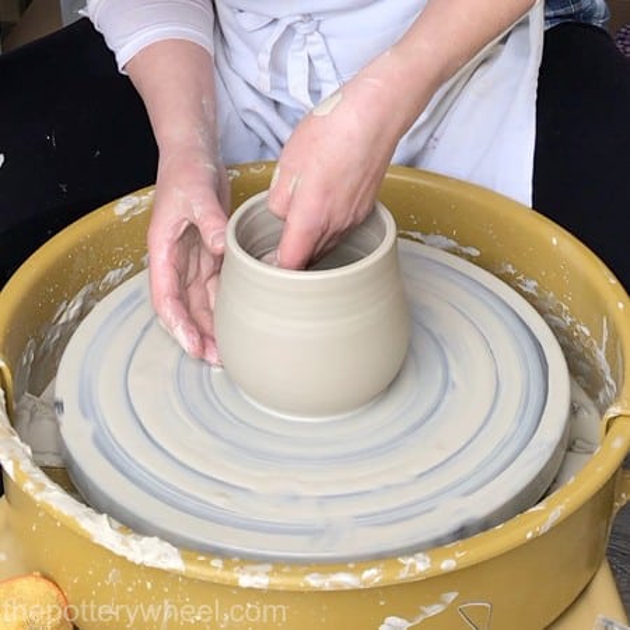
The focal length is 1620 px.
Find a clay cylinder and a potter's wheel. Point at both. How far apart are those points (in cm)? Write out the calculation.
Clay cylinder: at (310, 317), depth ≈ 101.5 cm
Potter's wheel: at (329, 468), depth ≈ 105.3 cm
Offset across the image ≈ 9.9 cm
Depth offset = 105.3 − 101.5 = 3.8 cm
Straight-line distance = √(offset across the image² + depth offset²) = √(9.9² + 3.8²) = 10.6 cm
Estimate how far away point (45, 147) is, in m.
1.286
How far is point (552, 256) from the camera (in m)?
1.223
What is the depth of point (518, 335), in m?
1.160
